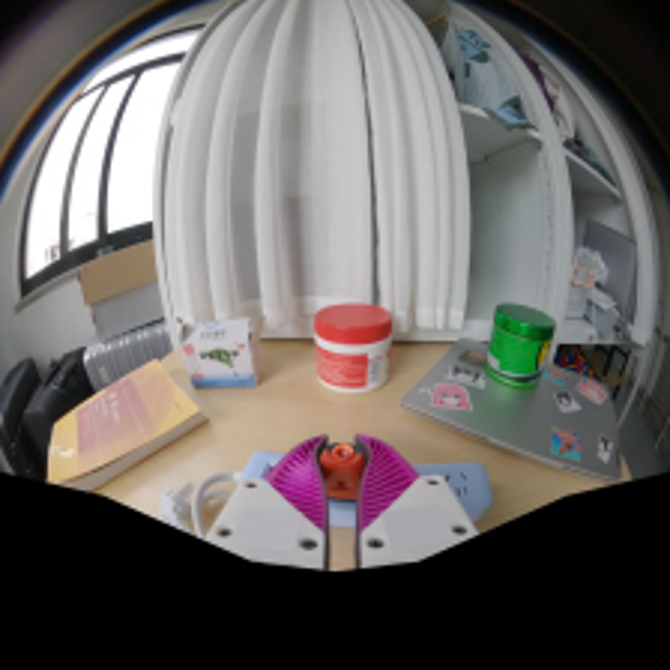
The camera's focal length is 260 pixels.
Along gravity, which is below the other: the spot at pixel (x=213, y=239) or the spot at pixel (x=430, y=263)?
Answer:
the spot at pixel (x=430, y=263)
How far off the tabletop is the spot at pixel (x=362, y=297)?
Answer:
~9.4 cm
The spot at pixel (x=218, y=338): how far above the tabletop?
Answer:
~7.1 cm
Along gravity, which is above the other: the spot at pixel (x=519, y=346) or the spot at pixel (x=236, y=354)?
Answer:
the spot at pixel (x=519, y=346)
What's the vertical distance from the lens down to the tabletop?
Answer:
~19.4 cm
